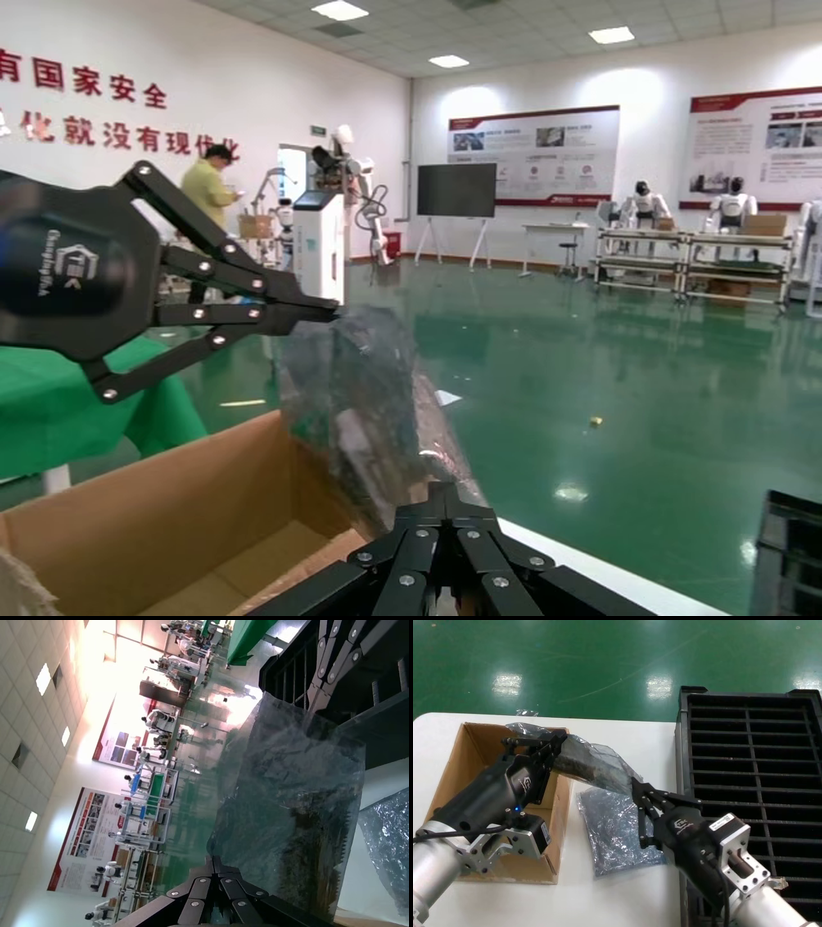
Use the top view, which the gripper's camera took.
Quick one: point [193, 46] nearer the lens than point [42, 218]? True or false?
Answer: false
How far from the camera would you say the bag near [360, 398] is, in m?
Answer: 0.22 meters
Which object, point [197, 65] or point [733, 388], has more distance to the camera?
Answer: point [197, 65]
